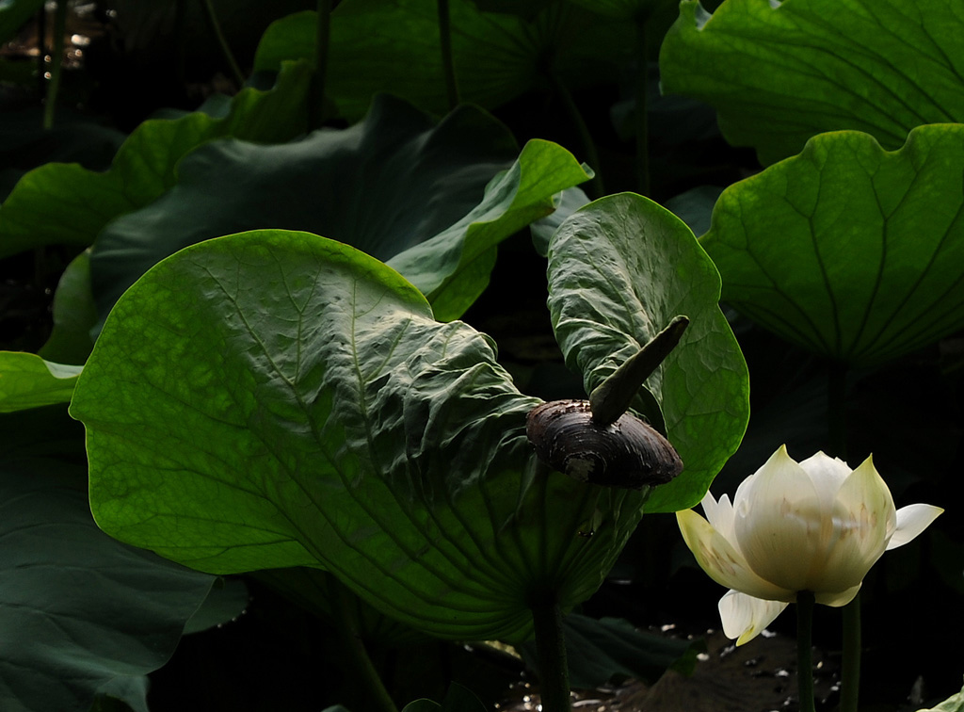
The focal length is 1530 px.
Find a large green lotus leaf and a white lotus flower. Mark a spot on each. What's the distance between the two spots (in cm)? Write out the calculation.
Large green lotus leaf: at (332, 439), depth ~ 109.8 cm
White lotus flower: at (796, 537), depth ~ 107.6 cm
Difference across the image ~ 33.6 cm
Depth difference = 109.8 - 107.6 = 2.2 cm
Distance = sqrt(difference across the image**2 + depth difference**2) = sqrt(33.6**2 + 2.2**2) = 33.7 cm
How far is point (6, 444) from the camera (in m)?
1.588
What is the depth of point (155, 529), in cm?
118.4
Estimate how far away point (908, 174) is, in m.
1.522
